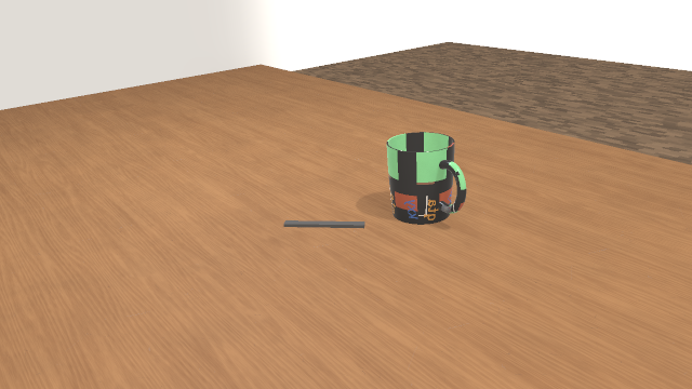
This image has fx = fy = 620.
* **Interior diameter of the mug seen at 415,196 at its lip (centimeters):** 7.2 centimeters
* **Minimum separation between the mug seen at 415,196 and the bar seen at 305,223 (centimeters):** 3.7 centimeters
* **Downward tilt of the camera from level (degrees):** 22 degrees
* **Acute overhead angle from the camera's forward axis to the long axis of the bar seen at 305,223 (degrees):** 80 degrees
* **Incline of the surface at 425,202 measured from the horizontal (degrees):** 86 degrees
